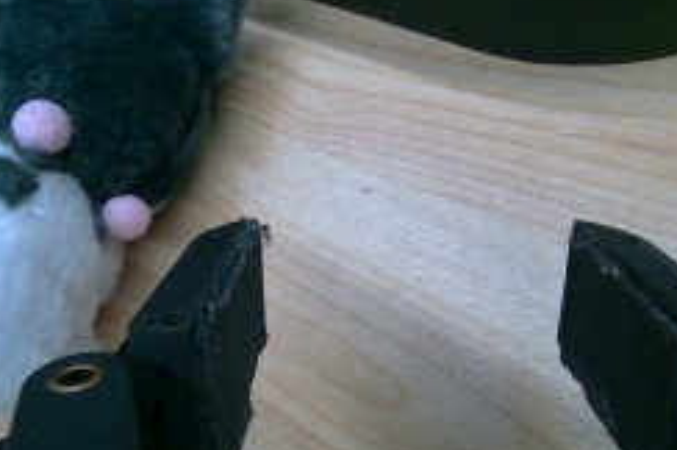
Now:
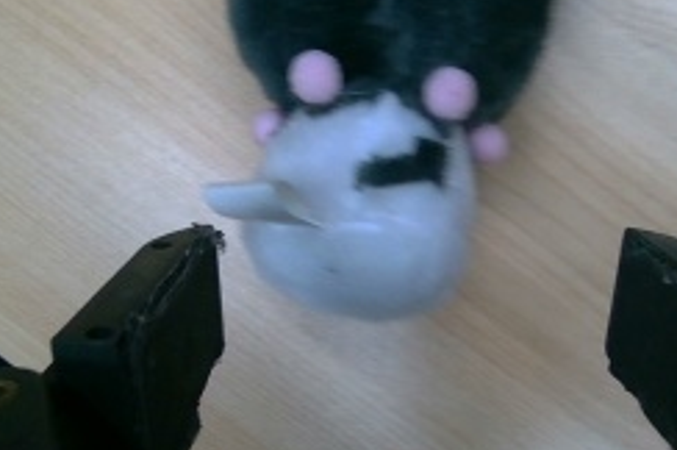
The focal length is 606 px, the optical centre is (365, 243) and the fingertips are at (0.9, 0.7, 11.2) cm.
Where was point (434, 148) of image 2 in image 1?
[12, 169]
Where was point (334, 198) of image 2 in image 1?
out of view
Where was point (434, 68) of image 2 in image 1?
[25, 102]
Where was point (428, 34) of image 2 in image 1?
[22, 75]
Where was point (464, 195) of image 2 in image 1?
[61, 235]
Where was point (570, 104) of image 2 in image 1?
[253, 209]
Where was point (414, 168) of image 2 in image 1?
out of view
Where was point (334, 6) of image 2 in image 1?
out of view
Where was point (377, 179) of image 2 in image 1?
out of view
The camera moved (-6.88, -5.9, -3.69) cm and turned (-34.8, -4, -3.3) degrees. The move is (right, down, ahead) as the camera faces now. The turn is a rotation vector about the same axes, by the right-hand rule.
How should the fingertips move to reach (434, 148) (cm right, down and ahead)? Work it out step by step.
In image 1: (12, 169)
Lens distortion: small
With the camera's turn undone = (12, 169) rotated by (34.8, 4, 3.3) degrees = (-20, -312)
Disparity in y = -312 - 148 = -460 px
Pixels from centre = -312 - 243 = -555 px
Depth = (focal length * move down - pixels from centre * move ahead) / disparity = (606 * (-5.9) - (-555) * (-3.69)) / (-460) = (-3575.4 - 2047.95) / (-460) = -5623.35 / (-460) = 12.2 cm
Right of the camera = (x - centre x) * depth / focal length = (434 - 365) * 12.2 / 606 = 1.4 cm
Down from the camera = (y - centre y) * depth / focal length = (148 - 243) * 12.2 / 606 = -1.9 cm
Offset = (right, down, depth) - fingertips = (1.4, -1.9, 12.2) - (0.9, 0.7, 11.2) = (0.5, -2.6, 1.0) cm
Is that point where the fingertips would close? no
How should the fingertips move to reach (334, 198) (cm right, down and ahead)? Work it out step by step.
In image 1: out of view, so can't triangulate
Depth by eye ≈ 11.8 cm
Right of the camera = (x - centre x) * depth / focal length = (334 - 365) * 11.8 / 606 = -0.6 cm
Down from the camera = (y - centre y) * depth / focal length = (198 - 243) * 11.8 / 606 = -0.9 cm
Offset = (right, down, depth) - fingertips = (-0.6, -0.9, 11.8) - (0.9, 0.7, 11.2) = (-1.5, -1.6, 0.6) cm
Is that point where the fingertips would close? maybe
